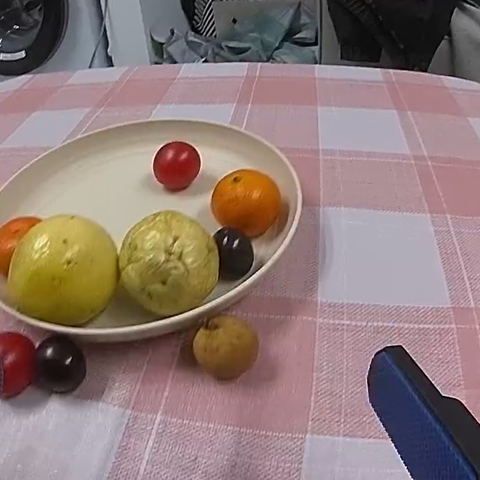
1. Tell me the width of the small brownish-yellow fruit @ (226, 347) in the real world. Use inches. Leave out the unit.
1
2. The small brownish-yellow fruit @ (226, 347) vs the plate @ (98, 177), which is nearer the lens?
small brownish-yellow fruit
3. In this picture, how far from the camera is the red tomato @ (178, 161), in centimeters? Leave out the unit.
29
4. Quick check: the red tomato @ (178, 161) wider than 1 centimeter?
Yes
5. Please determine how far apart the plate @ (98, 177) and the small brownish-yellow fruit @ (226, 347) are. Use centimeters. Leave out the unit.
19
